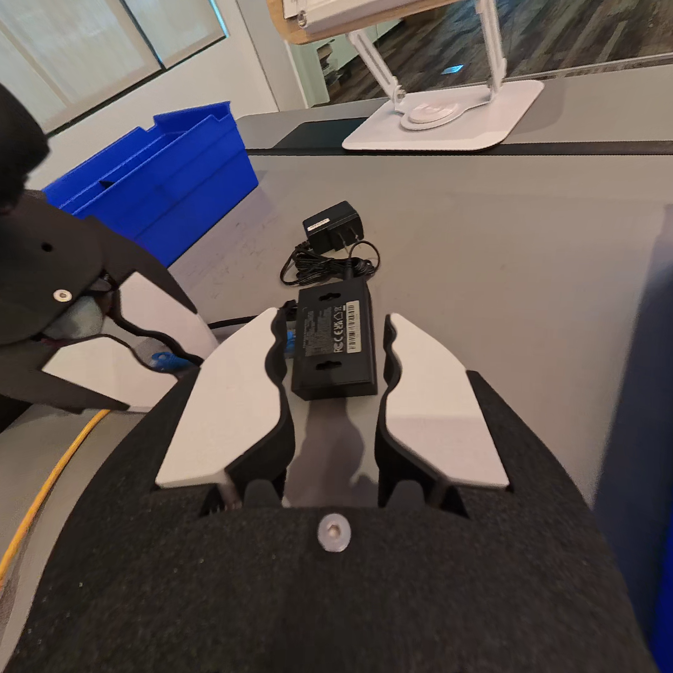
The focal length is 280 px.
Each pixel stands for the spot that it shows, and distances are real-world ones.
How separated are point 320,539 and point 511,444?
5.0cm

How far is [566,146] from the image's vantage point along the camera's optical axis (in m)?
0.27

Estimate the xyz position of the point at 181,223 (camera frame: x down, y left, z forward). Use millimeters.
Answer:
(-147, 201, 367)

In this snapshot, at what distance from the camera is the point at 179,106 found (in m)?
2.42

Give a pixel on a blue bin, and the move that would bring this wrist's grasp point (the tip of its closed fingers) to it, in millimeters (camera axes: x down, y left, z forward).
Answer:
[164,189], offset (-164, 203, 192)

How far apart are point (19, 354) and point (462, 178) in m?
0.36

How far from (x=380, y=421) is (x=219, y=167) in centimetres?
42.8

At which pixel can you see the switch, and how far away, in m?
(335, 342), 0.188 m

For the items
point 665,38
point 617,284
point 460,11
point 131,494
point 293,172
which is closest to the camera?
point 131,494

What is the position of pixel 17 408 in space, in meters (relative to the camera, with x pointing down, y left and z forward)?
(0.072, 0.320, 0.284)

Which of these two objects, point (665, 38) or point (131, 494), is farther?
point (665, 38)

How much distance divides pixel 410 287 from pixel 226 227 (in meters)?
0.29

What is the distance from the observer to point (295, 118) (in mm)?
574

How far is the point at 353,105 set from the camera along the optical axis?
20.52 inches

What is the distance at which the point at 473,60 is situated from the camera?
248.5 cm

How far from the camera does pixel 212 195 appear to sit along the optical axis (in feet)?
1.26

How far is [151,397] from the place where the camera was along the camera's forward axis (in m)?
0.16

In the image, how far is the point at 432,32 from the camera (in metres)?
3.42

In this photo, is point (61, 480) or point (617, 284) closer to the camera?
point (617, 284)
